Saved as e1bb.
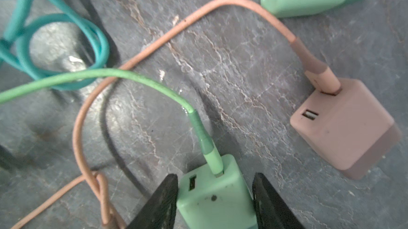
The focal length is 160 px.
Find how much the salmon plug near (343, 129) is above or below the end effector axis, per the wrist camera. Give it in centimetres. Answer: 3.3 up
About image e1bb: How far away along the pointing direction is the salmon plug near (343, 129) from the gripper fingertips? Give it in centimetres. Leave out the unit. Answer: 1.0
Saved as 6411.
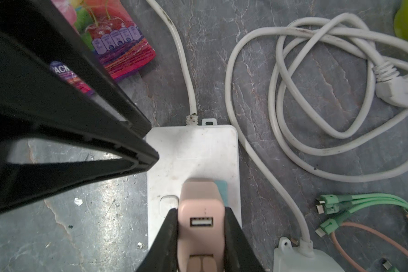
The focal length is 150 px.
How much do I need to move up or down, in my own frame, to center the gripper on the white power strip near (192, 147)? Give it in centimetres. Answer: 1.9 up
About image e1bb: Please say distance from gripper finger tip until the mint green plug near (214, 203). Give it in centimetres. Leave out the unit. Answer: 1.6
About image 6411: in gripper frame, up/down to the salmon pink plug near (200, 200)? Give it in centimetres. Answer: 2.0 up
